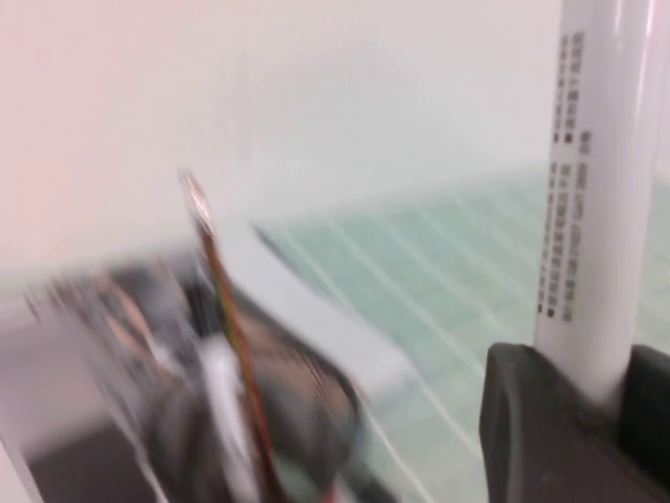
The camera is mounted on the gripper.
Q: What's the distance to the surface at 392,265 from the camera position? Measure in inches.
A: ~24 inches
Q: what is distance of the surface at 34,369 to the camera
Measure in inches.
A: ~17 inches
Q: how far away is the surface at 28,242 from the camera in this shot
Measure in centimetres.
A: ~47 centimetres
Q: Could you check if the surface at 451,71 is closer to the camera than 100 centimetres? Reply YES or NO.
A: YES
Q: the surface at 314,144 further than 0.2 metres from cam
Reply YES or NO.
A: YES
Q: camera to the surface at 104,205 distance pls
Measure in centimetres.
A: ~48 centimetres
